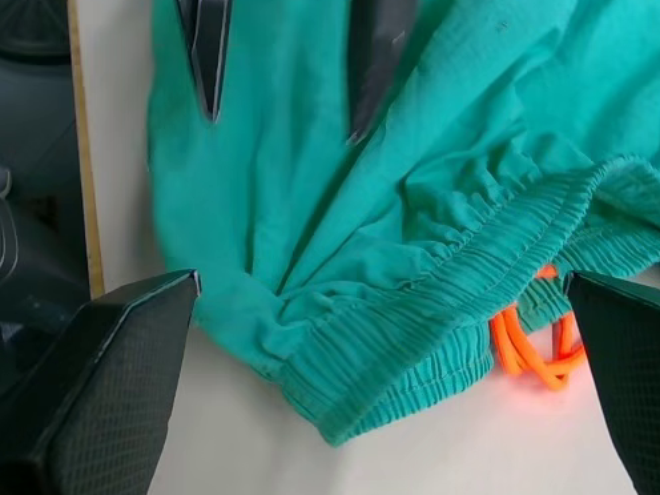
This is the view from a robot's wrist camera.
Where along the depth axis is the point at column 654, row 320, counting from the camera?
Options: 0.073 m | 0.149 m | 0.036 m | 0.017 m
0.073 m
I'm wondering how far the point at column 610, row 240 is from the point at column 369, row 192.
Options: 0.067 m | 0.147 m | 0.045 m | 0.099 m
0.099 m
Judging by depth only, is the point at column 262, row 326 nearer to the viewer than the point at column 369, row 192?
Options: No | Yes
Yes
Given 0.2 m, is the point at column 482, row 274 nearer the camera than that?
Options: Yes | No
Yes
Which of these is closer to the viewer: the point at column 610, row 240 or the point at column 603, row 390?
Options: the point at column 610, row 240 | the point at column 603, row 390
the point at column 603, row 390
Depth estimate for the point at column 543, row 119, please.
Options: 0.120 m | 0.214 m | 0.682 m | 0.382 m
0.214 m
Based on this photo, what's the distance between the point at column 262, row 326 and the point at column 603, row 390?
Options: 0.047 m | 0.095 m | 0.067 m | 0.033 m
0.095 m
